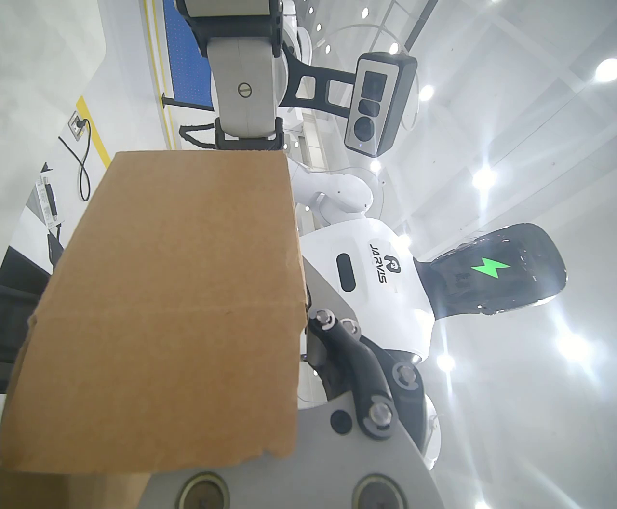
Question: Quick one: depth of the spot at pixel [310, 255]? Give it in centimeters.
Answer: 42.4 cm.

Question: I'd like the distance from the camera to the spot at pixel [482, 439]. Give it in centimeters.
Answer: The camera is 334.4 cm from the spot at pixel [482, 439].

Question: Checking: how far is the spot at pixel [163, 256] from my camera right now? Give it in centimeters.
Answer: 6.7 cm from the camera.

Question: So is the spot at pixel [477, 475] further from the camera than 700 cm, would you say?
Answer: No.

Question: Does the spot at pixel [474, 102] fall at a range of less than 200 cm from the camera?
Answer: No.

